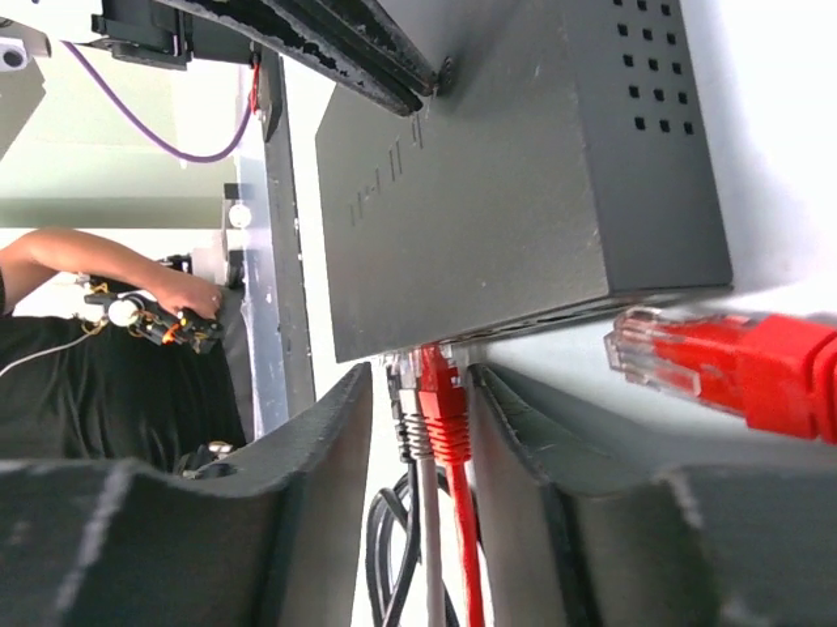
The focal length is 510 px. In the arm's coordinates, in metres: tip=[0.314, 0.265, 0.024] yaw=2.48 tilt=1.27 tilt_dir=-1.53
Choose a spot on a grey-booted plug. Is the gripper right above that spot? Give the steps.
Grey-booted plug: pixel (416, 416)
Spot straight below the gripper: (427, 374)
Error right in the picture ≈ -0.007 m
Error up in the picture ≈ -0.014 m
Picture right, in the arm's axes = (cos(yaw), sin(yaw)) = (cos(2.48), sin(2.48)) = (-0.789, 0.614)
Picture up, in the arm's axes = (-sin(yaw), cos(yaw)) = (-0.614, -0.789)
Move = error right · picture right + error up · picture up = -0.007 · (-0.789, 0.614) + (-0.014) · (-0.614, -0.789) = (0.014, 0.007) m
New position = tip + move = (0.314, 0.265) + (0.014, 0.007) = (0.328, 0.272) m
Distance to move = √(0.014² + 0.007²) = 0.016 m
Lined up (within 0.02 m)? 0.016 < 0.02, so yes
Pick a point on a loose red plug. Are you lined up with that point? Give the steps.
Loose red plug: pixel (719, 359)
Spot straight below the gripper: (427, 374)
Error right in the picture ≈ 0.085 m
Error up in the picture ≈ 0.015 m
Picture right, in the arm's axes = (cos(yaw), sin(yaw)) = (cos(2.48), sin(2.48)) = (-0.789, 0.614)
Picture up, in the arm's axes = (-sin(yaw), cos(yaw)) = (-0.614, -0.789)
Move = error right · picture right + error up · picture up = 0.085 · (-0.789, 0.614) + 0.015 · (-0.614, -0.789) = (-0.076, 0.040) m
New position = tip + move = (0.314, 0.265) + (-0.076, 0.040) = (0.238, 0.305) m
Distance to move = √((-0.076)² + 0.040²) = 0.086 m
Lined up (within 0.02 m)? 0.086 ≥ 0.02, so no
